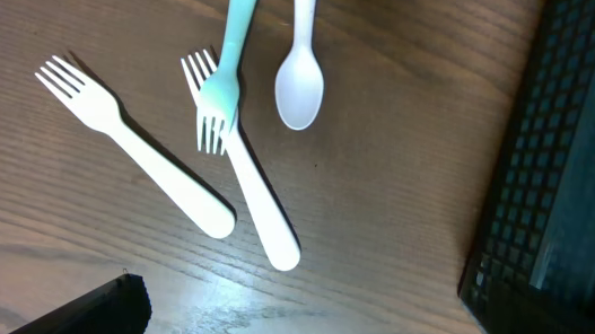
In the photo, is the black basket @ 571,254 further right or further left than the teal fork @ 217,103?
right
Which way along the image's horizontal axis does the white spoon @ 300,79 need to go to meet the black basket @ 571,254? Reply with left or right.
right
After a forward step of 0.07 m, would the gripper's fingertips sit beyond the white spoon @ 300,79?
no
Vertically in the frame, which direction is the white spoon @ 300,79 from the black basket @ 571,254: down or up?
up
Which way, up or down in the image, would the black basket @ 571,254 have to slide to end up at the teal fork @ 217,103?
up
